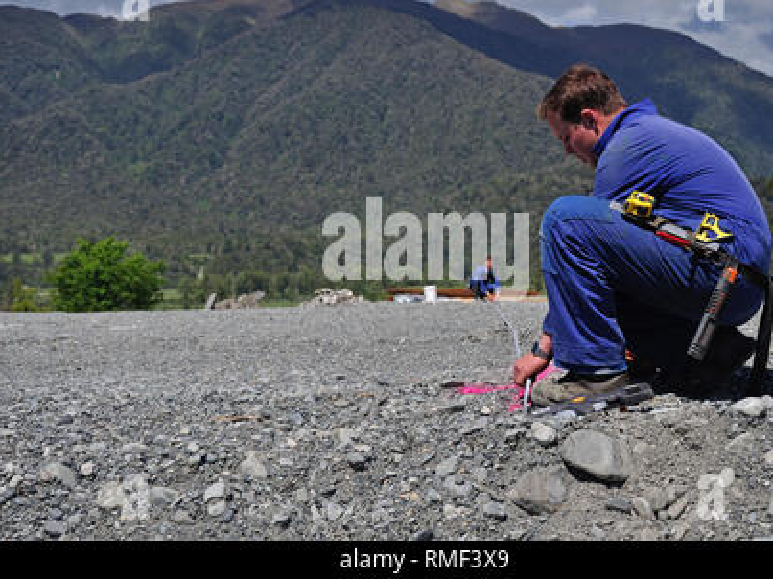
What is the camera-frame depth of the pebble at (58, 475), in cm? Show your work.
Edges: (39, 470), (77, 481)
Actual size parallel to the image plane ≈ 14.9 cm
Size in the image = √((77 − 39)² + (481 − 470)²) = 40 px
Focal length ≈ 760 px
Distance from the camera = focal length × actual size / size in the image = 760 × 14.9 / 40 = 283.1 cm
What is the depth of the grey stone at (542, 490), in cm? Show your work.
Edges: (509, 490), (568, 490)
Actual size parallel to the image plane ≈ 21.1 cm
Size in the image = 568 − 509 = 59 px
Distance from the camera = focal length × actual size / size in the image = 760 × 21.1 / 59 = 271.8 cm
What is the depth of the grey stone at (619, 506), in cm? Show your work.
Edges: (604, 503), (632, 509)
Actual size parallel to the image plane ≈ 9.3 cm
Size in the image = √((632 − 604)² + (509 − 503)²) = 29 px
Distance from the camera = focal length × actual size / size in the image = 760 × 9.3 / 29 = 243.7 cm
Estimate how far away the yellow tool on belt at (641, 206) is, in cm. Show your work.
Edges: (623, 204), (654, 204)
Actual size parallel to the image plane ≈ 12.7 cm
Size in the image = 654 − 623 = 31 px
Distance from the camera = focal length × actual size / size in the image = 760 × 12.7 / 31 = 311.4 cm
